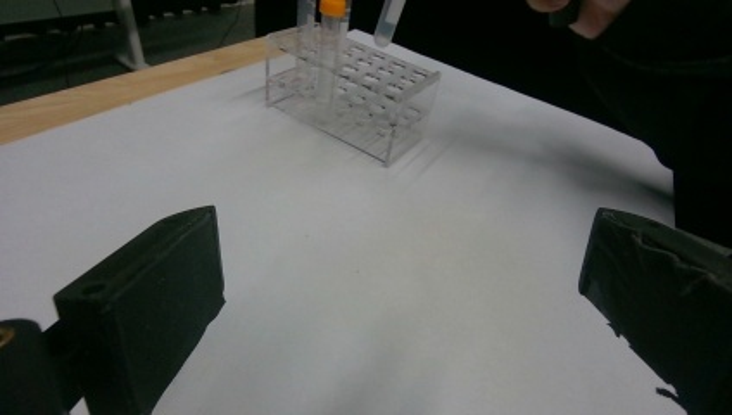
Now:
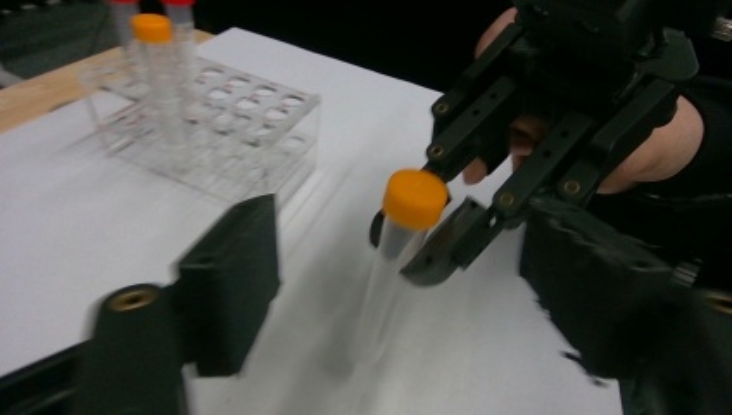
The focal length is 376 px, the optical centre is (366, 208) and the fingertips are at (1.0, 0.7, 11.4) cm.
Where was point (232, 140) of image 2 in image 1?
[374, 94]
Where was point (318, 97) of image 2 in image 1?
[438, 74]
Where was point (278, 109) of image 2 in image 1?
[408, 79]
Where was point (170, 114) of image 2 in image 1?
[326, 73]
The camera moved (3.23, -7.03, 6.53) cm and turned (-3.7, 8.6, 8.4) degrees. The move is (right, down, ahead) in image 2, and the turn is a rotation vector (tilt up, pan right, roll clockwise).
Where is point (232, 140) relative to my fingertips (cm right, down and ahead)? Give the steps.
Match in image 1: (374, 94)
Lens distortion: small
With the camera's turn undone = (374, 94) rotated by (3.7, -8.6, -8.4) degrees = (298, 70)
Shift in y = 70 − 140 = -70 px
Pixels from centre = 70 − 208 = -138 px
Depth = (focal length × move down − pixels from centre × move ahead) / shift = (376 × (-7.03) − (-138) × 6.53) / (-70) = (-2643.28 − (-901.14)) / (-70) = -1742.14 / (-70) = 24.9 cm
Right of the camera = (x − centre x) × depth / focal length = (232 − 366) × 24.9 / 376 = -8.9 cm
Down from the camera = (y − centre y) × depth / focal length = (140 − 208) × 24.9 / 376 = -4.5 cm
Offset = (right, down, depth) − fingertips = (-8.9, -4.5, 24.9) − (1.0, 0.7, 11.4) = (-9.9, -5.2, 13.5) cm
Between the fingers? no
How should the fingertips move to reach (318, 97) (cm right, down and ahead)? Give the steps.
Match in image 1: (438, 74)
Lens distortion: small
With the camera's turn undone = (438, 74) rotated by (3.7, -8.6, -8.4) degrees = (360, 43)
Shift in y = 43 − 97 = -54 px
Pixels from centre = 43 − 208 = -165 px
Depth = (focal length × move down − pixels from centre × move ahead) / shift = (376 × (-7.03) − (-165) × 6.53) / (-54) = (-2643.28 − (-1077.45)) / (-54) = -1565.83 / (-54) = 29.0 cm
Right of the camera = (x − centre x) × depth / focal length = (318 − 366) × 29.0 / 376 = -3.7 cm
Down from the camera = (y − centre y) × depth / focal length = (97 − 208) × 29.0 / 376 = -8.6 cm
Offset = (right, down, depth) − fingertips = (-3.7, -8.6, 29.0) − (1.0, 0.7, 11.4) = (-4.7, -9.3, 17.6) cm
Between the fingers? no
